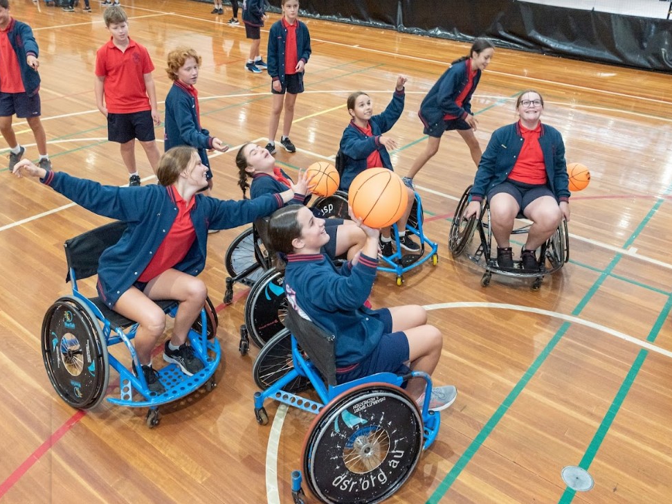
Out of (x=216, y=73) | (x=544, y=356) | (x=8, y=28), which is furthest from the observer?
(x=216, y=73)

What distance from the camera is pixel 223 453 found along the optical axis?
2.79 metres

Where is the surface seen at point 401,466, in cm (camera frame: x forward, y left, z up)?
(252, -29, -93)

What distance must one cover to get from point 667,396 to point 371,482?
6.06ft

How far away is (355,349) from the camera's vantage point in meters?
2.45

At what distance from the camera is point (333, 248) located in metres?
3.57

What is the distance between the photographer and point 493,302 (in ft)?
13.0

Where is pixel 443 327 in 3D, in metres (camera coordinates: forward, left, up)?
(3.70, -0.69, -0.48)

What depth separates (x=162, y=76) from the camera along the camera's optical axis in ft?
29.2

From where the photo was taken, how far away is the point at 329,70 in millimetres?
9524

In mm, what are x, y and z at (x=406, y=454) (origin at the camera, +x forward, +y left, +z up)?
(2507, -305, -876)

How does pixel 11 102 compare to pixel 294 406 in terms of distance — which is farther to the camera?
pixel 11 102

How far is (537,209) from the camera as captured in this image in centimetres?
393

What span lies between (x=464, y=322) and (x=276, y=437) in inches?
59.3

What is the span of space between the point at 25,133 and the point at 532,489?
649cm

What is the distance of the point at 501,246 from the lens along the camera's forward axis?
4.14m

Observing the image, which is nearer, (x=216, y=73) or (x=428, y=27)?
(x=216, y=73)

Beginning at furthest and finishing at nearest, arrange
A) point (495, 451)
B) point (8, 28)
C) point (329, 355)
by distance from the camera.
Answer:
1. point (8, 28)
2. point (495, 451)
3. point (329, 355)

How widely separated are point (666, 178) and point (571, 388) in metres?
3.75

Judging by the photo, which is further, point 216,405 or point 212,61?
point 212,61

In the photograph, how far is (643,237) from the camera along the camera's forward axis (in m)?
4.83

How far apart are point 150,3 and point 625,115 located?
1216 cm

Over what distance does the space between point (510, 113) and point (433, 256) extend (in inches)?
162
